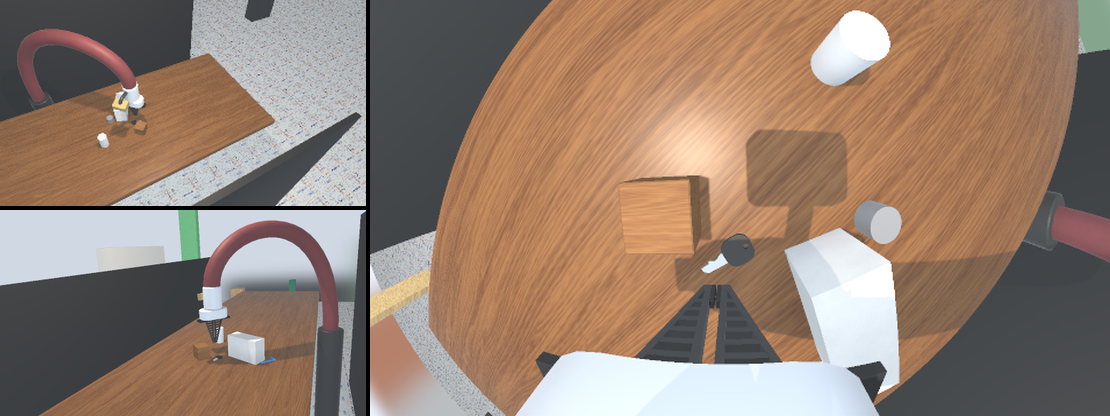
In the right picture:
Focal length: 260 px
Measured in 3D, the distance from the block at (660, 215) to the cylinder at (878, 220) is 0.14 m.
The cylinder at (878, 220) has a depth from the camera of 0.17 m.
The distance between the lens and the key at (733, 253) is 0.19 m.
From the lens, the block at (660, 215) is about 0.15 m away.
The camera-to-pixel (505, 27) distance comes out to 0.25 m.
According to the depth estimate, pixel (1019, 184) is 0.19 m from the camera.
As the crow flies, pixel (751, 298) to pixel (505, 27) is 0.57 m.
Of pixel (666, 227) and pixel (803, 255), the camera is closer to pixel (666, 227).
